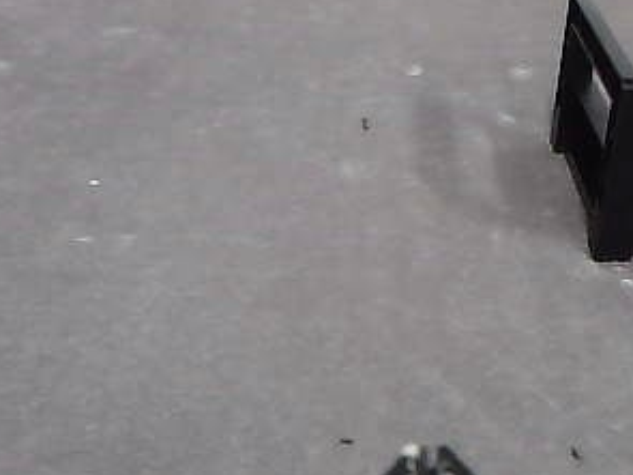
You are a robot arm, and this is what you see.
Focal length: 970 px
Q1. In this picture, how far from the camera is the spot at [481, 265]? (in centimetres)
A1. 39.2

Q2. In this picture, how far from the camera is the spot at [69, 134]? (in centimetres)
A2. 49.7

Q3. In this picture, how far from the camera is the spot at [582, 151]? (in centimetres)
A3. 44.8

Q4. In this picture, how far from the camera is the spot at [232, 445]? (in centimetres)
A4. 30.1

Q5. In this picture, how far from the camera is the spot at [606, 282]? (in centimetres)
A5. 38.0

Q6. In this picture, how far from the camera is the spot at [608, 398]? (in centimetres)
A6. 31.8

